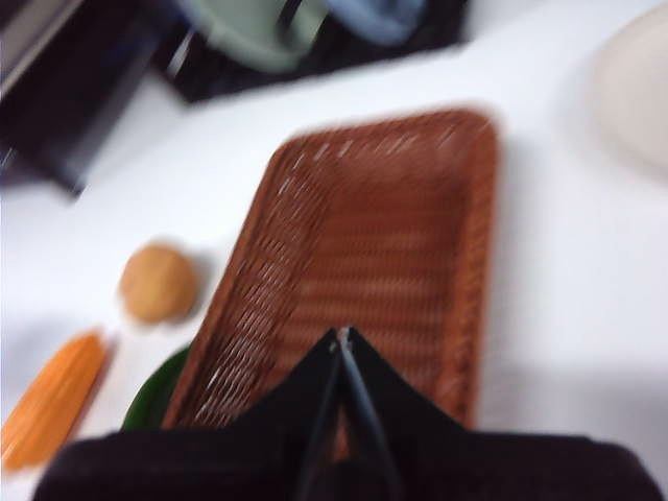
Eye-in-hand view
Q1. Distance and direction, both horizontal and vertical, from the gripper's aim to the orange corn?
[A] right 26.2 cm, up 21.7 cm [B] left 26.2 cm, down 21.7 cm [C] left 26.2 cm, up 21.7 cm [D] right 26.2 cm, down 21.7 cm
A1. [B]

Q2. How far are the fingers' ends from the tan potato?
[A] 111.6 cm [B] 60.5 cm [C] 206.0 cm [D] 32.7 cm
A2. [D]

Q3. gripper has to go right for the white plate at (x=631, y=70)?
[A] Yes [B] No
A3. [A]

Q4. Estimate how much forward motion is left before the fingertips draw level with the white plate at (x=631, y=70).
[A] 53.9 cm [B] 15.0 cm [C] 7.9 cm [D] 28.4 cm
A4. [D]

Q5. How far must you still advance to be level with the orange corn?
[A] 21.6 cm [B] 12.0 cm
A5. [A]

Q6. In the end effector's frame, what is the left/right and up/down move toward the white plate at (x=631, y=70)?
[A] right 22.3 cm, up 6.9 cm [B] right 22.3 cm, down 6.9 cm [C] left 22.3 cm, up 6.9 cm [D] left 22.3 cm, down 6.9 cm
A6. [A]

